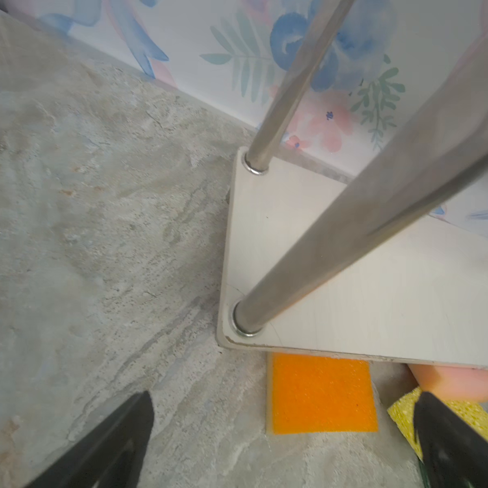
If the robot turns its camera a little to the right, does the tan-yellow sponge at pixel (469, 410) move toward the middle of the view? yes
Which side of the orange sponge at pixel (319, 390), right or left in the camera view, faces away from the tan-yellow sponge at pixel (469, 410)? left
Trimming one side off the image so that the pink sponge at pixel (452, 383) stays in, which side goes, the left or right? left
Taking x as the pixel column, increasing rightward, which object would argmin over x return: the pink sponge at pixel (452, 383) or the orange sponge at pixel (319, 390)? the orange sponge
